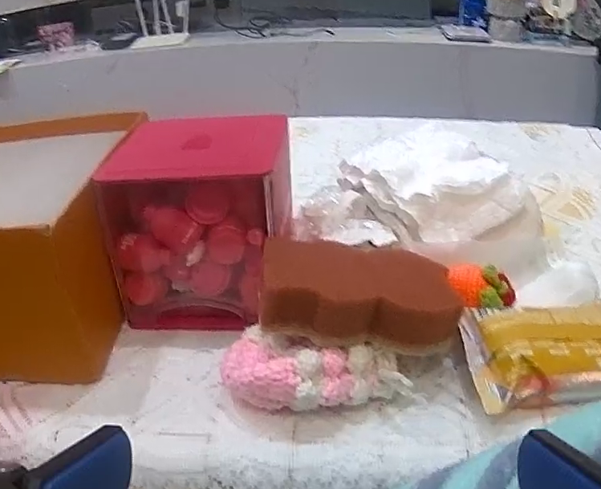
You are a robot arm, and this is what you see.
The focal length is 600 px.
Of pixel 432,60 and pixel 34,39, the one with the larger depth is pixel 34,39.
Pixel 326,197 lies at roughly 0.4 meters from the camera.
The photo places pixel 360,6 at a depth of 1.9 meters.
